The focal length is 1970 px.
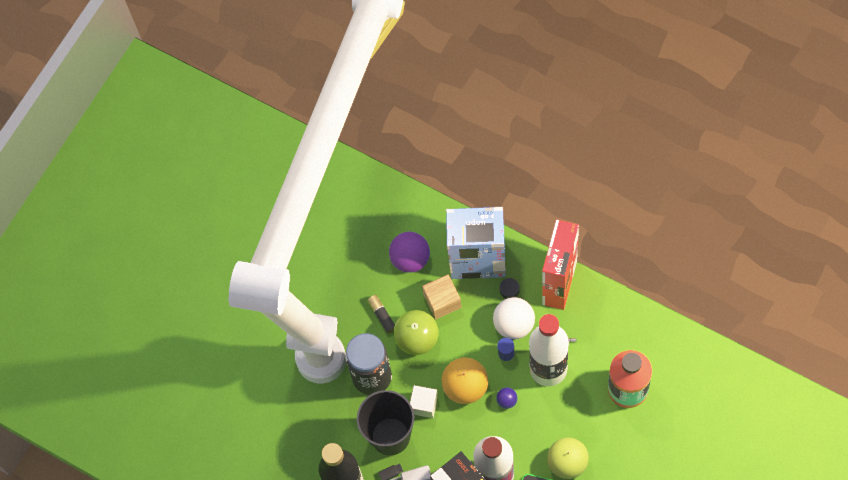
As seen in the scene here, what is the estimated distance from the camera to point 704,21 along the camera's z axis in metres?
4.10

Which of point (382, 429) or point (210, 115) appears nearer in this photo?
point (382, 429)

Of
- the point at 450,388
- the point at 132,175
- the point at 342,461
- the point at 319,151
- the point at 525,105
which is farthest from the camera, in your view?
the point at 525,105

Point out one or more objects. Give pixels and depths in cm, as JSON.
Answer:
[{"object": "ball", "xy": [513, 318], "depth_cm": 311.9}, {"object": "bottle", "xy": [629, 378], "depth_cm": 301.7}]

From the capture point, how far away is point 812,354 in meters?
3.84

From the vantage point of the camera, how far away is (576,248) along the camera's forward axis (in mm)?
3134

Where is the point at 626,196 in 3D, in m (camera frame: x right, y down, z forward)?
(0.408, -0.088, 3.973)

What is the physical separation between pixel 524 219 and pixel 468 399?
0.93 m

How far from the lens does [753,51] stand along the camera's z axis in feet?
13.35

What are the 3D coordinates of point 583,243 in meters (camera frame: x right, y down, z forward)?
(0.319, 0.007, 3.943)

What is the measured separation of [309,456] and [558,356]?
17.16 inches

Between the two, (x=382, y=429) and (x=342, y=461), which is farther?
(x=382, y=429)

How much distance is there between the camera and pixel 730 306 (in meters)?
3.88

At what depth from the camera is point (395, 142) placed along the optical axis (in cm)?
404.3

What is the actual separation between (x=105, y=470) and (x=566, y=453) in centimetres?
73.3

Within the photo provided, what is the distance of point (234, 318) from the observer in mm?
3215

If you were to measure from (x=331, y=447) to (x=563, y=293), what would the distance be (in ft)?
1.55

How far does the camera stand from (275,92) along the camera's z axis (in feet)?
13.44
